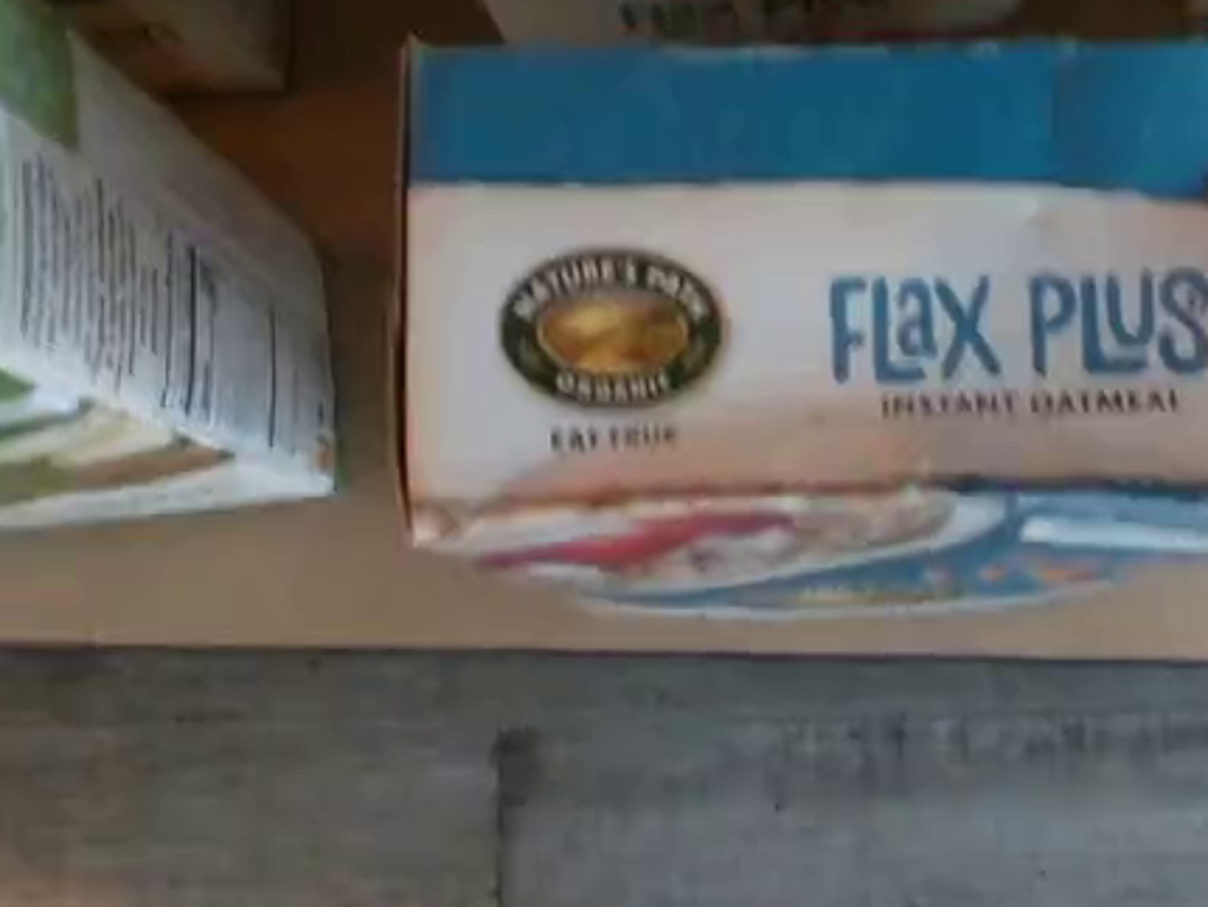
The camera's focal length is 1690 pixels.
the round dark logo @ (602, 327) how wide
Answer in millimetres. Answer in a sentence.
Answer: The physical width of the round dark logo @ (602, 327) comes out to 29 millimetres.
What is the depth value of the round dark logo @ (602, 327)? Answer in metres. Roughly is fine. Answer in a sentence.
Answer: The round dark logo @ (602, 327) has a depth from the camera of 0.22 metres.
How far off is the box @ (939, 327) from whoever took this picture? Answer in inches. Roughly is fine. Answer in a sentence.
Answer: From the viewpoint of this photo, the box @ (939, 327) is 9 inches away.
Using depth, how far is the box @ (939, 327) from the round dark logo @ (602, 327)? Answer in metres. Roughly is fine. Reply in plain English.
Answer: Straight-line distance, the box @ (939, 327) to the round dark logo @ (602, 327): 0.04 metres.
